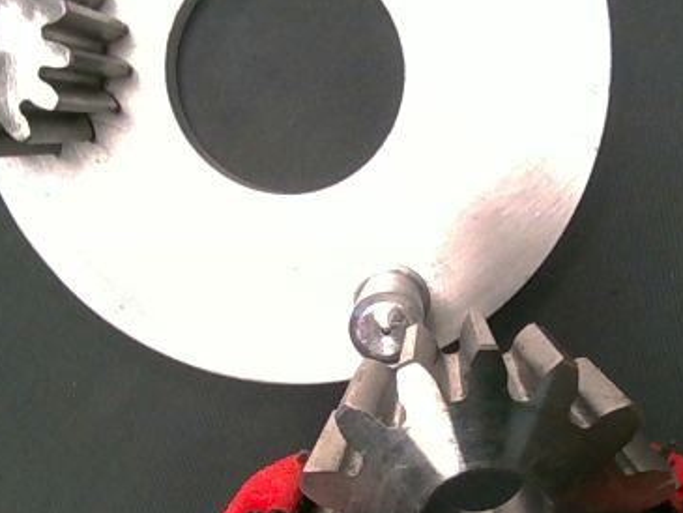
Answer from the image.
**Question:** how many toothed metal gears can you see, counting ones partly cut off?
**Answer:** two

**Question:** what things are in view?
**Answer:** metal gears, a round metal plate with a hole, a short pin, red gripper tips, a dark surface

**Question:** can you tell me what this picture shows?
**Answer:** a metal gear held between red gripper tips near a short pin on a round silver plate, with another gear at the left edge of the view and a dark surface underneath.

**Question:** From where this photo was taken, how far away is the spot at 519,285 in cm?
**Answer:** 15.7 centimetres

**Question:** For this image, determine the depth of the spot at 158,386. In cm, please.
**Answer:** 17.8 centimetres

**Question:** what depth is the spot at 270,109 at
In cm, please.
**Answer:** 16.3 centimetres

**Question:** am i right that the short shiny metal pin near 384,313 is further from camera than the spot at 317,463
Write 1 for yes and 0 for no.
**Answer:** 1

